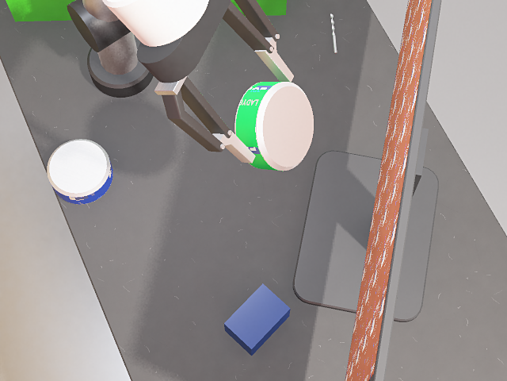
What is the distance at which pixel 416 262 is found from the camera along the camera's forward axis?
3.954ft

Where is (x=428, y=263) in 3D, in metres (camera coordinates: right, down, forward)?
(0.229, 0.095, 1.206)

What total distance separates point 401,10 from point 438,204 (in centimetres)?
107.3

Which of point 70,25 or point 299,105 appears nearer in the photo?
point 299,105

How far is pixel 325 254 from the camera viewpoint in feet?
3.97

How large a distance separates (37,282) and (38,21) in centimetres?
76.5

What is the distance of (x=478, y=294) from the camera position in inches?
47.19

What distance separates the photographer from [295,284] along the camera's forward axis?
3.918 ft

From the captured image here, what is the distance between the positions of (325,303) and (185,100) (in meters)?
0.47

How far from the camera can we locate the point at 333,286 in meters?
1.19

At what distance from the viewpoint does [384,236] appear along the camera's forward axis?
32.86 inches

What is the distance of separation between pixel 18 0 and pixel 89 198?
0.31 metres

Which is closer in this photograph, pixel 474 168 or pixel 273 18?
pixel 273 18

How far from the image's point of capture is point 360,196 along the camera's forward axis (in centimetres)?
124.0

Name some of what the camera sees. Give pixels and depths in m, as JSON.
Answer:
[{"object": "monitor", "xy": [352, 211], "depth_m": 1.232}]

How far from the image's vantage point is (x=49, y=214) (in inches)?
79.52

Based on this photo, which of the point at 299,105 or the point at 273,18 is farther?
the point at 273,18

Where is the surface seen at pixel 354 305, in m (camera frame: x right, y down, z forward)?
(0.130, 0.148, 1.183)
